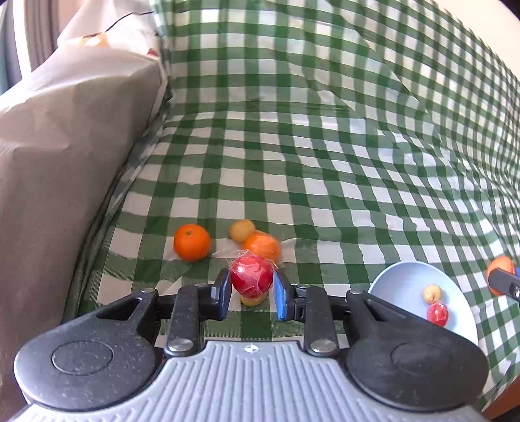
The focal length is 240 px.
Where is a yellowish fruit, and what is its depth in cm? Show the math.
Location: (241, 230)
Endpoints: (231, 239), (250, 221)
Size in pixels = sqrt((250 - 231)^2 + (239 - 221)^2) = 26 px
Actual size ≈ 2.8 cm
Distance = focal length * actual size / size in pixels = 240 * 2.8 / 26 = 25.8 cm
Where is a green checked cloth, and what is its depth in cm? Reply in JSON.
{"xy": [292, 162], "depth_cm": 36.5}
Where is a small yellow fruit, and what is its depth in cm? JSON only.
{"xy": [431, 293], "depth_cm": 22.5}
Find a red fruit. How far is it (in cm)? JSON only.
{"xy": [251, 275], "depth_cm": 14.3}
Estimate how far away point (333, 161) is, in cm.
39.2
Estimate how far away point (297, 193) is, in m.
0.332
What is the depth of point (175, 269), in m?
0.229
